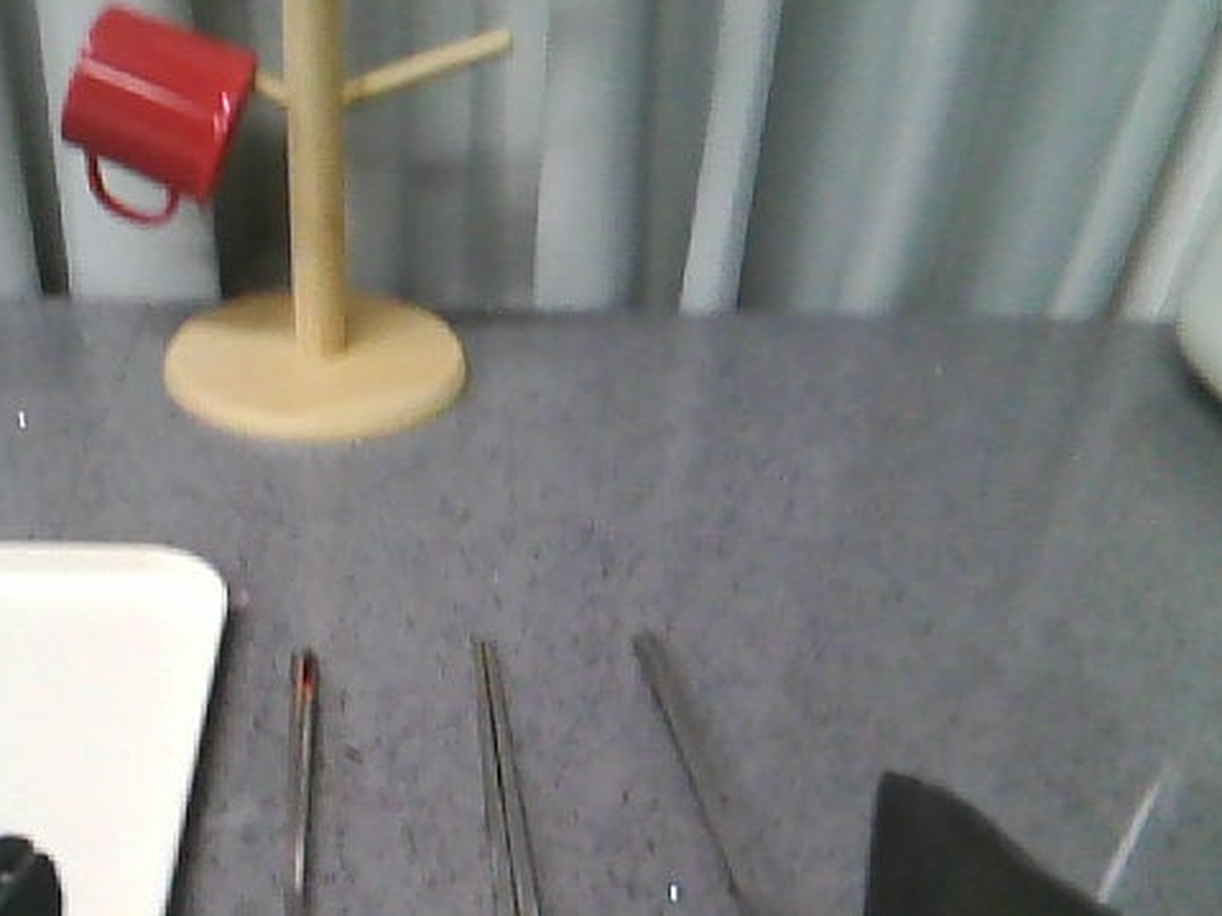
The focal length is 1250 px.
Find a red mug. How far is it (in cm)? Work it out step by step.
Position in the image: (159, 93)
Endpoints: (69, 92), (225, 148)
Span in pixels = √((225 - 69)² + (148 - 92)²) = 166 px
Real span ≈ 6.9 cm
Distance = focal length · real span / span in pixels = 1250 · 6.9 / 166 = 52.0 cm
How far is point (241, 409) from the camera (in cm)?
57.2
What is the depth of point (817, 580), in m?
0.50
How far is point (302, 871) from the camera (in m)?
0.37
